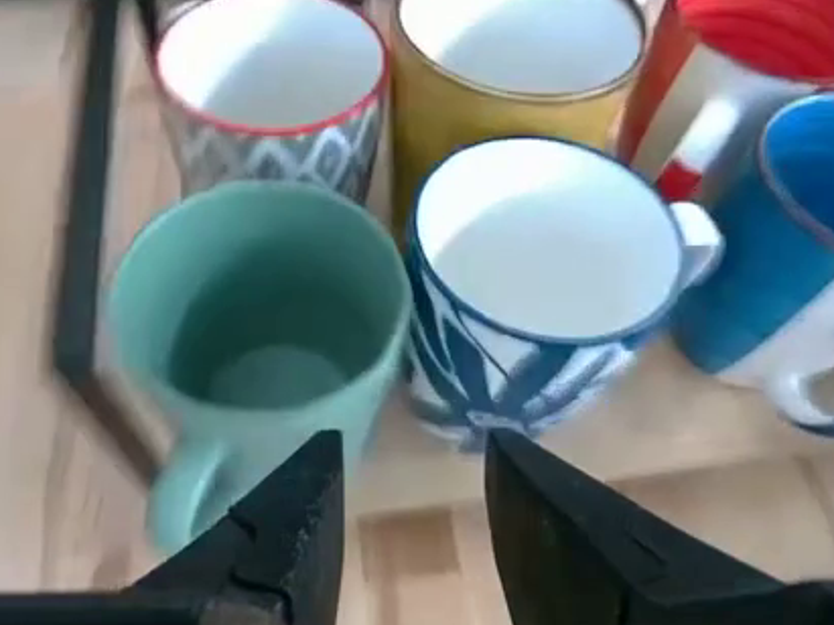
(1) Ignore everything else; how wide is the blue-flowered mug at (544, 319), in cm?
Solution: 10.8 cm
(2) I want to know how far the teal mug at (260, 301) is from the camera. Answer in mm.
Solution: 251 mm
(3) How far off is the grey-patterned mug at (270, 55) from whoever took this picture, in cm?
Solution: 26.2 cm
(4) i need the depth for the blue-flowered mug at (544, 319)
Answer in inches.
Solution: 7.4 in
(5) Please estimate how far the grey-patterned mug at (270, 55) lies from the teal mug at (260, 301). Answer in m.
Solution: 0.099 m
